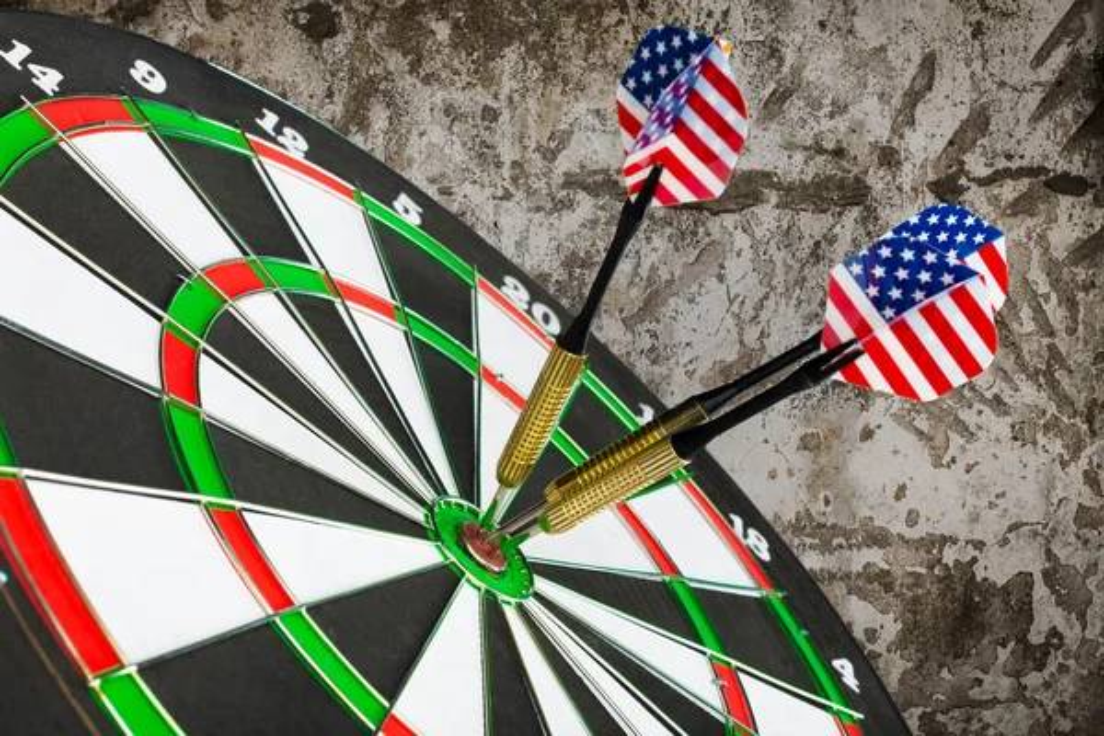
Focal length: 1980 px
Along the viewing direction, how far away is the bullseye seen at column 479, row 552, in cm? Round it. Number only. 46
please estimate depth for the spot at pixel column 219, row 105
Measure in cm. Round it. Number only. 52
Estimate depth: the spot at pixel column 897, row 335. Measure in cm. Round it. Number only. 40
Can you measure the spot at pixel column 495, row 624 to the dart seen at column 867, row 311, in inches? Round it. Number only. 4
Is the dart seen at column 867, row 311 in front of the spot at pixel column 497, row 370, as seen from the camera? yes
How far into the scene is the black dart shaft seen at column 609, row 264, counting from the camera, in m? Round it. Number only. 0.44
